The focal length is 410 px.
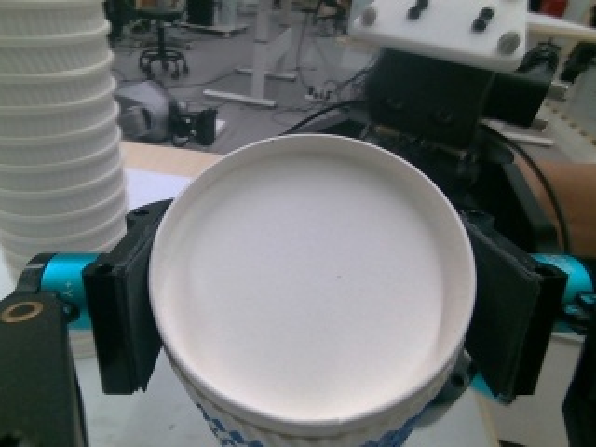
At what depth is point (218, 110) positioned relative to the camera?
2.569 metres

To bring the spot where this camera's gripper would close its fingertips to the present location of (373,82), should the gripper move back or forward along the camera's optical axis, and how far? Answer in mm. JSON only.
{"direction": "forward", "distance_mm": 33}

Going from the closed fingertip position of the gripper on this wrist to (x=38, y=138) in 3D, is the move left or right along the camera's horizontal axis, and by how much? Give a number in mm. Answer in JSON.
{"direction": "left", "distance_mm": 125}

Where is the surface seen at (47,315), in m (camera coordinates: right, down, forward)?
(-0.041, 0.015, 0.063)

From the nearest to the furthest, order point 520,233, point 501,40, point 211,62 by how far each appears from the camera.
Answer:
point 501,40, point 520,233, point 211,62

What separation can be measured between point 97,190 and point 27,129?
4.8cm

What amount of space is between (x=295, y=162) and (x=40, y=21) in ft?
0.475

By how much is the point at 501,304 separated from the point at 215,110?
82.67 inches

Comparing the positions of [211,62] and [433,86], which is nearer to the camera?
[433,86]

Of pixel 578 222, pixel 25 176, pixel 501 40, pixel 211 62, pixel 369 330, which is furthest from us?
pixel 211 62

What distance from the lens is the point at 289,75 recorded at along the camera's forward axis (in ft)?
11.163

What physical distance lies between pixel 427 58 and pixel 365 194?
2.73 inches

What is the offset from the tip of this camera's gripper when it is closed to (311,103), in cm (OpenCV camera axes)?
(9.4, -86.5, 278.7)

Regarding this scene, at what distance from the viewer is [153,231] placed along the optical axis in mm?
87

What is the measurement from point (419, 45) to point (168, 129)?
2009mm

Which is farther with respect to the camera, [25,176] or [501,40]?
[25,176]

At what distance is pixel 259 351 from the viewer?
0.074m

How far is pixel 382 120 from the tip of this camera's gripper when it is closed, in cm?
7.3

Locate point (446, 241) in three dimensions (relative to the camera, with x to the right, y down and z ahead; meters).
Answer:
(0.030, 0.004, 0.084)

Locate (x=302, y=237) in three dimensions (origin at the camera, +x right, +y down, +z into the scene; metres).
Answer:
(0.001, 0.003, 0.086)

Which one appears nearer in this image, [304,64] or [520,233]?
[520,233]

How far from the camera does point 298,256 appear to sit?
0.084 meters

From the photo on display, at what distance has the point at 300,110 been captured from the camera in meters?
2.742

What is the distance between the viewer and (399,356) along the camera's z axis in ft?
0.243

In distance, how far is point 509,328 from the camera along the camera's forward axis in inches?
3.14

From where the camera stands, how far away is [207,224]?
0.087 meters

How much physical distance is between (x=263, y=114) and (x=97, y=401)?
2.488 m
